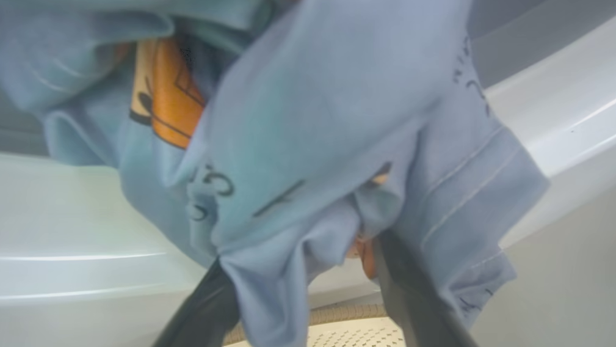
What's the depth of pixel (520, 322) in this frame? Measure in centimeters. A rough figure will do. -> 37 centimeters
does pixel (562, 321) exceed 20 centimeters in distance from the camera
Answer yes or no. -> yes
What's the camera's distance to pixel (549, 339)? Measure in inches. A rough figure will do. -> 14 inches
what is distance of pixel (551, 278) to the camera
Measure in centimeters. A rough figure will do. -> 41 centimeters
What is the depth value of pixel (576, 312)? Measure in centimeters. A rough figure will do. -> 39 centimeters
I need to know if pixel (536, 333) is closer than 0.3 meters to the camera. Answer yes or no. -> no
